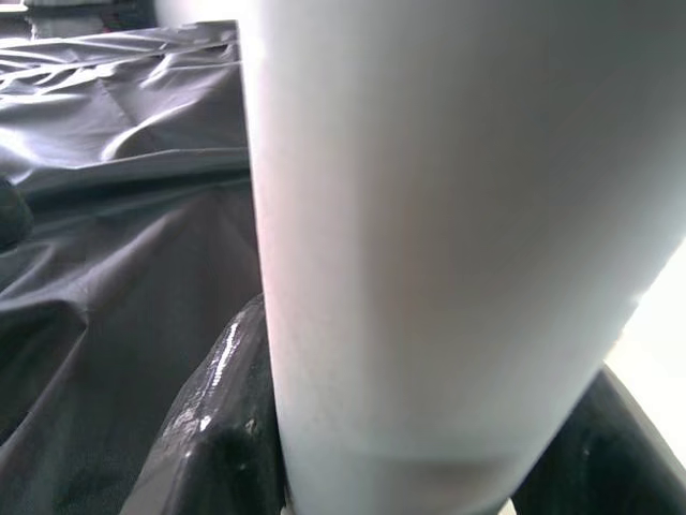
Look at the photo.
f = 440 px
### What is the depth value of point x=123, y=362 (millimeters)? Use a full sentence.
Along the camera's viewing axis, point x=123, y=362 is 147 millimeters out.

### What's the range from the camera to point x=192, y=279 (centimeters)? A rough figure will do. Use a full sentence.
Point x=192, y=279 is at a depth of 18 centimeters.

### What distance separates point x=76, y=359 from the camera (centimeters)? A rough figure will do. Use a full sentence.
The z-distance from the camera to point x=76, y=359 is 14 centimeters.

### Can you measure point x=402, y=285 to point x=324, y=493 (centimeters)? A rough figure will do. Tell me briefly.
Straight-line distance, point x=402, y=285 to point x=324, y=493: 3 centimeters.

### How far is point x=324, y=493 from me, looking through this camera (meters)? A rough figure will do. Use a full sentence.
The z-distance from the camera to point x=324, y=493 is 0.06 meters.

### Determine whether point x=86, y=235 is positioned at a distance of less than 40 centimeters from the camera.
yes

